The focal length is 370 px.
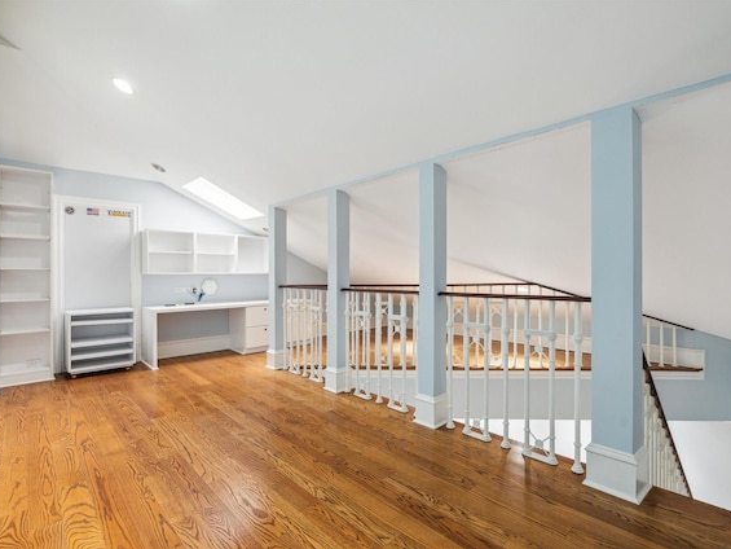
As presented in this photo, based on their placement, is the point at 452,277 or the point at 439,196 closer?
the point at 439,196

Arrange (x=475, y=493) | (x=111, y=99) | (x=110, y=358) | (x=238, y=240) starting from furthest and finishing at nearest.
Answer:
(x=238, y=240) > (x=110, y=358) > (x=111, y=99) > (x=475, y=493)

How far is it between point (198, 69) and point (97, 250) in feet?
10.6

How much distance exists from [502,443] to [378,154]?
2.26m

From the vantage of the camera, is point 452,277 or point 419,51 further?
point 452,277

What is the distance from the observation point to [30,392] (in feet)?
12.2

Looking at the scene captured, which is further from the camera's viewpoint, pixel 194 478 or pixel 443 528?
pixel 194 478

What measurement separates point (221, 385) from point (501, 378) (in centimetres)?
294

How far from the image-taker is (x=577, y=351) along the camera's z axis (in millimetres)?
2061

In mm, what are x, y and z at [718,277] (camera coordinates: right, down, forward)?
(2491, 23, 2495)

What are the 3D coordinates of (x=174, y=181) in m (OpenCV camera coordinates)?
(-2.56, -1.24, 4.98)

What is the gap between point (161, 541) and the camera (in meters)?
1.58

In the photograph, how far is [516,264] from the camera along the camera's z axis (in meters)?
3.77

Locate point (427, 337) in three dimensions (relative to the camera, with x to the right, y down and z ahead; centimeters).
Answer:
(48, 48, 277)

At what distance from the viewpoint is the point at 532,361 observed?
13.7 ft

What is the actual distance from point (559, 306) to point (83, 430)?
15.6ft

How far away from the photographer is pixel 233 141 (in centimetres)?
345

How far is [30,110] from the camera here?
145 inches

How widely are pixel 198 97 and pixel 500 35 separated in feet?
7.70

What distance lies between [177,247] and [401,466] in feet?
15.0

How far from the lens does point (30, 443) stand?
2582 mm

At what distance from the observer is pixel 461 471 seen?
2.07 meters

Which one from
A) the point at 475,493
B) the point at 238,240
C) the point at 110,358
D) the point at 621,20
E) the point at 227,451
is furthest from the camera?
the point at 238,240
